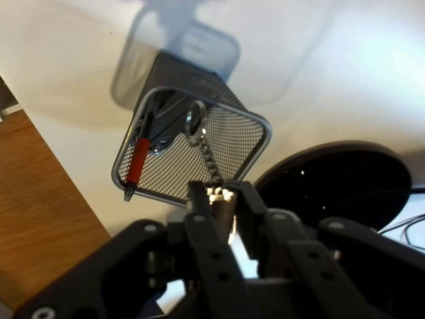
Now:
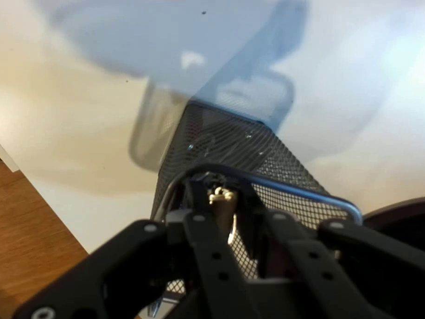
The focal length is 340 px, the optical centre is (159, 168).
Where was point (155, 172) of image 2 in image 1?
[131, 110]
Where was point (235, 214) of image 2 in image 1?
moved
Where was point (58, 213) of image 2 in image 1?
[48, 146]
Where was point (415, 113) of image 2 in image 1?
[328, 73]
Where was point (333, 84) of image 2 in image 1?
[269, 46]
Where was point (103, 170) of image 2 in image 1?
[88, 108]
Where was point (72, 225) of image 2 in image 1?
[60, 156]
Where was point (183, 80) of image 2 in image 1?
[155, 35]
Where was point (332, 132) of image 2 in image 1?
[268, 85]
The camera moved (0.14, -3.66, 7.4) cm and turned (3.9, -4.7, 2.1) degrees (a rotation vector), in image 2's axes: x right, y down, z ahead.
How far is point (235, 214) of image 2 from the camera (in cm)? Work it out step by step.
Match in image 1: it moved, so can't triangulate
Depth by eye ~ 17.1 cm
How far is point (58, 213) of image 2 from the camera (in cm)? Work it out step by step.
Match in image 1: (48, 146)
Lens distortion: small
Without the rotation = (48, 146) rotated by (-3.9, 4.7, -2.1) degrees = (78, 173)
Disparity in y = 173 - 213 = -40 px
Pixels from centre = 173 - 168 = 5 px
Depth = (focal length * move down - pixels from centre * move ahead) / disparity = (340 * (-3.66) - 5 * 7.4) / (-40) = (-1244.4 - 37) / (-40) = -1281.4 / (-40) = 32.0 cm
